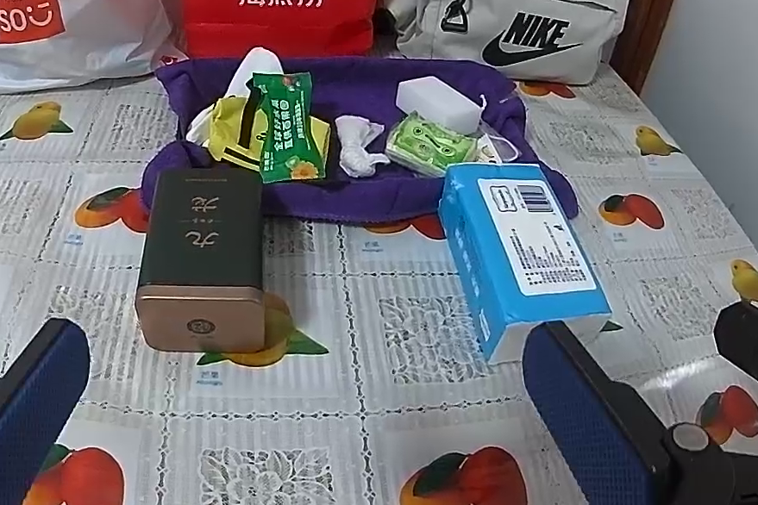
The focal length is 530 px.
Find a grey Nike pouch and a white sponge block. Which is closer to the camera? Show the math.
Grey Nike pouch: at (513, 7), depth: about 59.3 cm
White sponge block: at (435, 102), depth: about 51.5 cm
Depths: 51.5 < 59.3
Answer: white sponge block
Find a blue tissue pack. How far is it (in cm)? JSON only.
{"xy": [522, 257], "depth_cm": 34.8}
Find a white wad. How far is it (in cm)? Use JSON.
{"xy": [358, 145], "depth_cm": 49.0}
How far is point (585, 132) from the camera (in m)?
0.585
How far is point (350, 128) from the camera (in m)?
0.514
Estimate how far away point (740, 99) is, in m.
0.577
